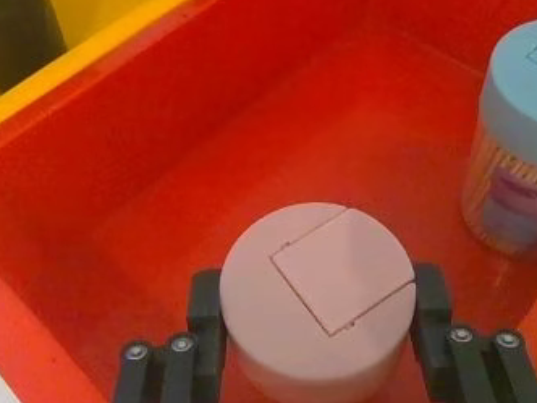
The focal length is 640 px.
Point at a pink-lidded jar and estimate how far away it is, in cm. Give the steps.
Position in the image: (314, 327)
Edge pixels: (222, 306), (414, 306)
Span in pixels = 414 - 222 = 192 px
Actual span ≈ 4.8 cm
Depth = focal length * actual span / span in pixels = 640 * 4.8 / 192 = 16.0 cm
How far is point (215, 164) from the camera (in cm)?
28.2
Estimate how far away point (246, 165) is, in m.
0.28
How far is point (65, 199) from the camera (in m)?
0.24
